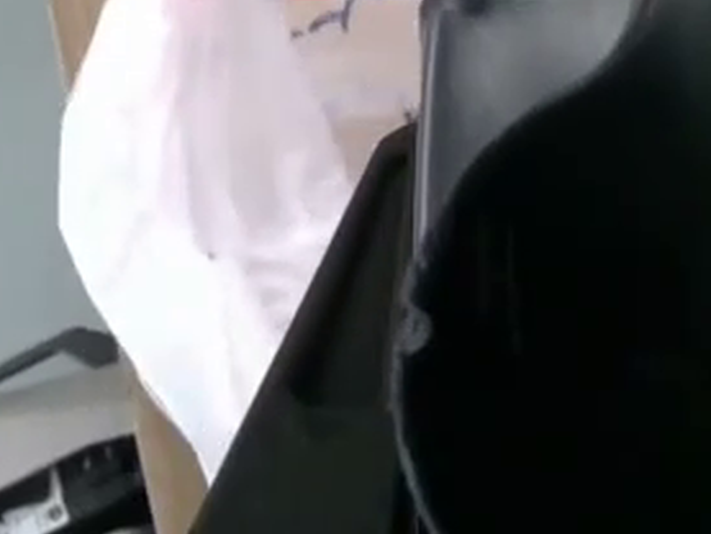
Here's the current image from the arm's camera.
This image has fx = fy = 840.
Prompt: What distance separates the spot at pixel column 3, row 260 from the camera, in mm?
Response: Around 1158 mm.

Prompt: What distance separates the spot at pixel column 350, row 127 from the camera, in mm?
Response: Around 274 mm.

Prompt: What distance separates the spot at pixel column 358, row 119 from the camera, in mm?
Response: Around 274 mm.

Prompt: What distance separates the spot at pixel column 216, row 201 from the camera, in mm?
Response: Around 246 mm.

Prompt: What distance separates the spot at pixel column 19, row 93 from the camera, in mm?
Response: Around 1244 mm.

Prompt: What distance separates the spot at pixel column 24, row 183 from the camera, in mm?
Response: Around 1191 mm.

